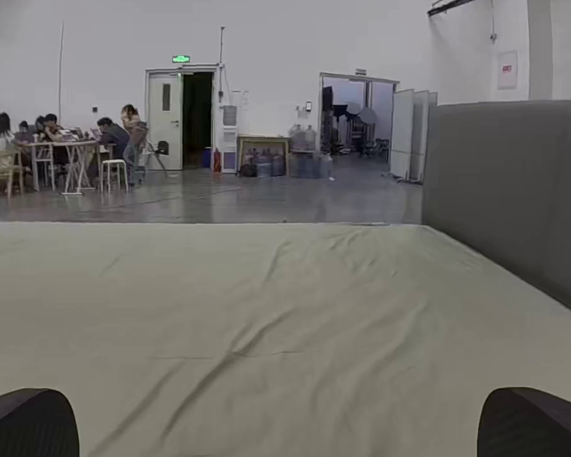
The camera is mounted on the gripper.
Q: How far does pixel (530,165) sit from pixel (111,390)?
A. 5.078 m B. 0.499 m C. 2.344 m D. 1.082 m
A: D
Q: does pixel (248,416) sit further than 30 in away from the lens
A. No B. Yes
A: A
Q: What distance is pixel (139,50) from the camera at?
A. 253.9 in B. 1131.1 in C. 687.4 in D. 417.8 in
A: A
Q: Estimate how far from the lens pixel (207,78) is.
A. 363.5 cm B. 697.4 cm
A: B
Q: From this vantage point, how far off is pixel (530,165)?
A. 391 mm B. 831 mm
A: B
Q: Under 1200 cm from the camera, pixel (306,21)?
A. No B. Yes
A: B
